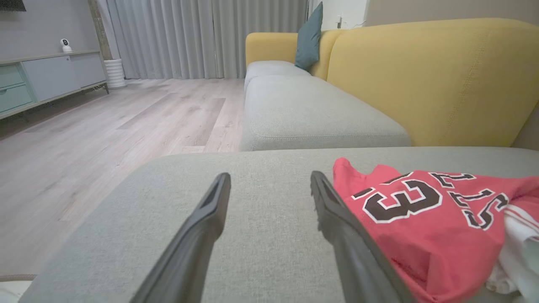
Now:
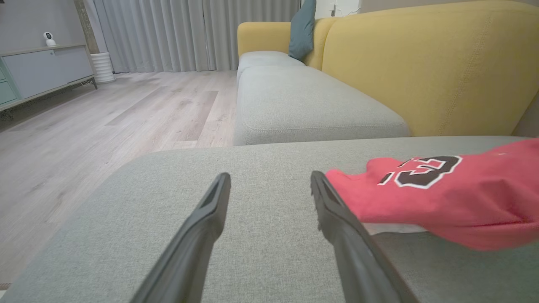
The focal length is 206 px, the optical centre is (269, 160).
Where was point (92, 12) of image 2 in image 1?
[107, 21]
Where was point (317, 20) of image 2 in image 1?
[323, 32]
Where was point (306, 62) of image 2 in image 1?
[312, 72]
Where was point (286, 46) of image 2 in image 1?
[292, 57]
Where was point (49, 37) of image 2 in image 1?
[65, 43]
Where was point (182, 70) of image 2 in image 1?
[191, 77]
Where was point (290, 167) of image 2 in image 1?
[295, 172]
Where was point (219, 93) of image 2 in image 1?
[227, 100]
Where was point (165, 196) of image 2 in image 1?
[181, 195]
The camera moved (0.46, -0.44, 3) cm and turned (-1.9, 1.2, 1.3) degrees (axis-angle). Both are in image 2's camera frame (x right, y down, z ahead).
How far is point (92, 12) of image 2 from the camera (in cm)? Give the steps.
Same point in image 1: (107, 21)
Lens distortion: too large to triangulate
Depth ≈ 276.9 cm
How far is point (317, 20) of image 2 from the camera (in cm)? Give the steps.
Same point in image 1: (323, 32)
Lens distortion: small
Without the rotation = (323, 32) rotated by (1.9, -1.2, -1.3) degrees = (316, 22)
Disparity in y = 22 - 20 = 2 px, too small to triangulate
Depth ≈ 168.0 cm
